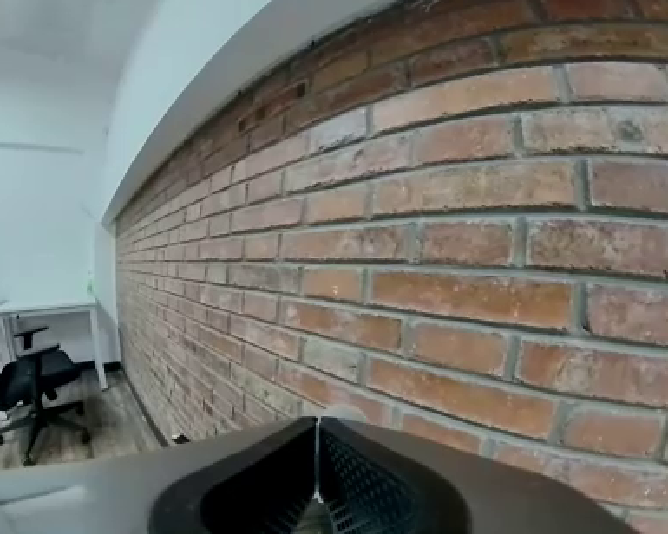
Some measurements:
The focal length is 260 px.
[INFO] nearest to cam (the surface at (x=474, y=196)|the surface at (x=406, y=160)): surface at (x=474, y=196)
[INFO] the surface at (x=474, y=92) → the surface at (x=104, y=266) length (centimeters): 278.7
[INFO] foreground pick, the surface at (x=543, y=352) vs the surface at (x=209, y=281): surface at (x=543, y=352)
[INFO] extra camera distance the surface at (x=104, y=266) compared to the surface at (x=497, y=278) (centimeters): 167.7
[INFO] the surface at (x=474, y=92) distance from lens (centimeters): 25.5
